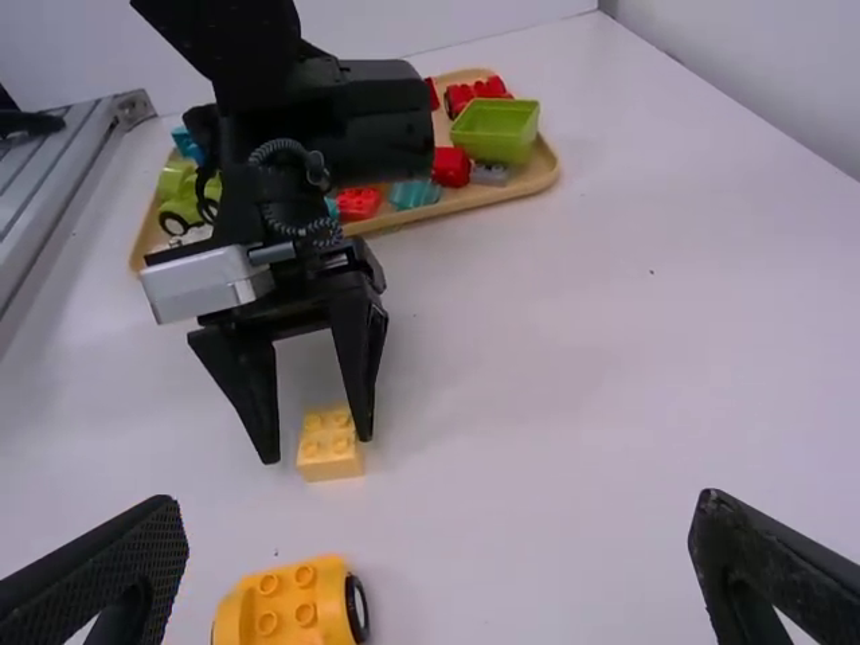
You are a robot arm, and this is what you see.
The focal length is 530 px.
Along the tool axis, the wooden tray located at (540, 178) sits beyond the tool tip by 379 millimeters.
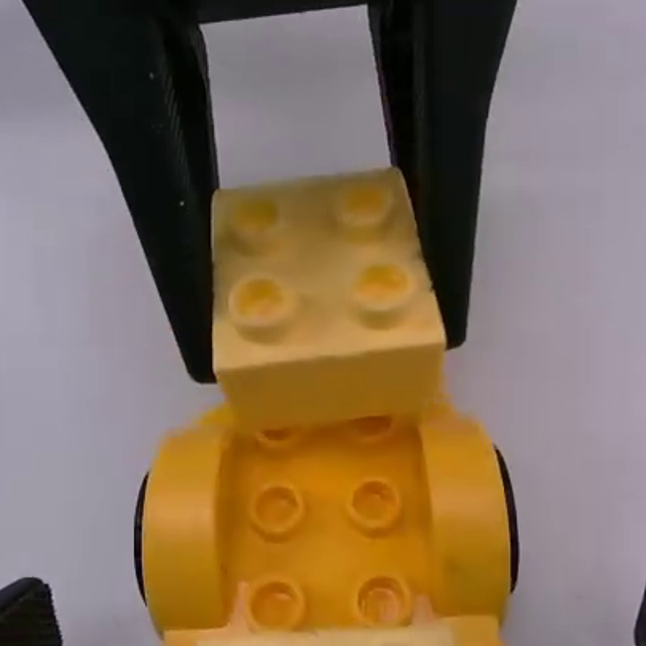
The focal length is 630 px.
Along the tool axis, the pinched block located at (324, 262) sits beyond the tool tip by 21 millimeters.
